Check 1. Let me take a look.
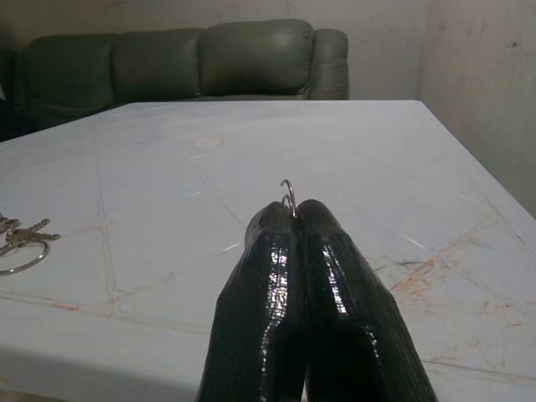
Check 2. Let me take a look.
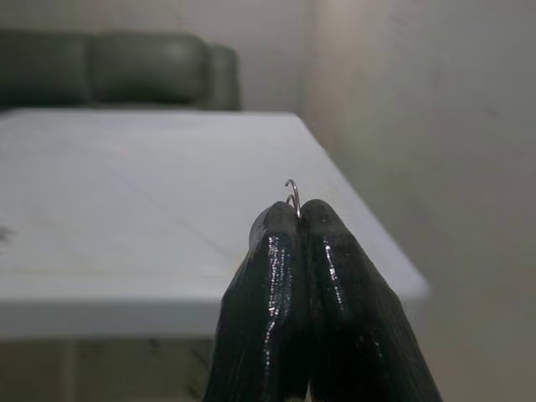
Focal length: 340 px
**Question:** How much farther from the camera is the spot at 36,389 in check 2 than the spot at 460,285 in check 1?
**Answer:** 64.3 cm.

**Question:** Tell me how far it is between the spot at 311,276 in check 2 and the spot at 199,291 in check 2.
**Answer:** Approx. 20.2 cm.

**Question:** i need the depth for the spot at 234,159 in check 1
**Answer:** Approx. 46.1 cm.

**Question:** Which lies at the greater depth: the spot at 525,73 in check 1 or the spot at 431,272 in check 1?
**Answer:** The spot at 525,73 in check 1.

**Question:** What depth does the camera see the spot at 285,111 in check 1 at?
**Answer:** Approx. 76.4 cm.

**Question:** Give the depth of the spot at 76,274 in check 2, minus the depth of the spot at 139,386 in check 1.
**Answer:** 9.1 cm.

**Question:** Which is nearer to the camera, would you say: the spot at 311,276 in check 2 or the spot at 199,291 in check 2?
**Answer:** The spot at 311,276 in check 2.

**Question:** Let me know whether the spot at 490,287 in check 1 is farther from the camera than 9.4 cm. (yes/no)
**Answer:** Yes.

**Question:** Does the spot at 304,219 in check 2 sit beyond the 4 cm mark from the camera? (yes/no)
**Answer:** Yes.

